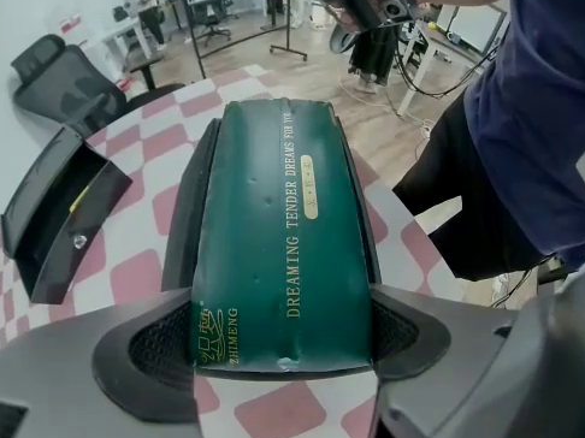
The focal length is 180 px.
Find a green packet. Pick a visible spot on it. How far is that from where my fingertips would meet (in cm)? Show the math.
Where the fingertips would meet: at (290, 279), depth: about 11.0 cm
Green packet: at (281, 294), depth: about 6.9 cm
Forward = object depth - fingertip depth = 6.9 - 11.0 = -4.1 cm
Right of the fingertips: about -0.7 cm
Down from the fingertips: about -1.3 cm
Total distance = sqrt(forward^2 + right^2 + down^2) = sqrt((-4.1)^2 + (-0.7)^2 + (-1.3)^2) = 4.4 cm
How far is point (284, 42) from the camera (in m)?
2.116
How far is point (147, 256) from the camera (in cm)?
18.9
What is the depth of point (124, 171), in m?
0.251
